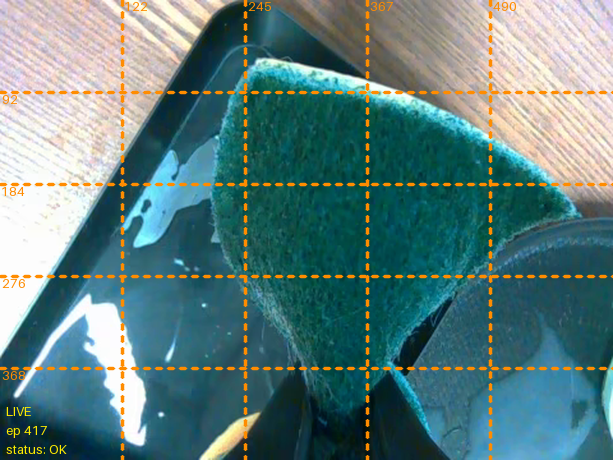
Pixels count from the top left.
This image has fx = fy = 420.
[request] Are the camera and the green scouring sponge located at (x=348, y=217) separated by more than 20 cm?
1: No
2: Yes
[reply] 1: No
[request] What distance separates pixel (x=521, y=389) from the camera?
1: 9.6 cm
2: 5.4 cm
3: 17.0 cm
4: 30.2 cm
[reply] 4: 30.2 cm
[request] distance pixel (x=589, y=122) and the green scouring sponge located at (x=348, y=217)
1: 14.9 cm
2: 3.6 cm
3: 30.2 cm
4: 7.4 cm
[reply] 3: 30.2 cm
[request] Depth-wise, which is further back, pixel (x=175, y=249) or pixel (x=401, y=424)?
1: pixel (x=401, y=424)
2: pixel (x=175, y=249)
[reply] 2: pixel (x=175, y=249)
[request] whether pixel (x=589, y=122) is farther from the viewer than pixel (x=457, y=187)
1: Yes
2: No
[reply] 1: Yes
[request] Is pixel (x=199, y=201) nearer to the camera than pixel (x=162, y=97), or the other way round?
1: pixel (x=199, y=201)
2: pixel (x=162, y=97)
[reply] 2: pixel (x=162, y=97)
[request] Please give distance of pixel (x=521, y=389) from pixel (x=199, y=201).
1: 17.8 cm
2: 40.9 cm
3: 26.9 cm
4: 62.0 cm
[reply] 3: 26.9 cm
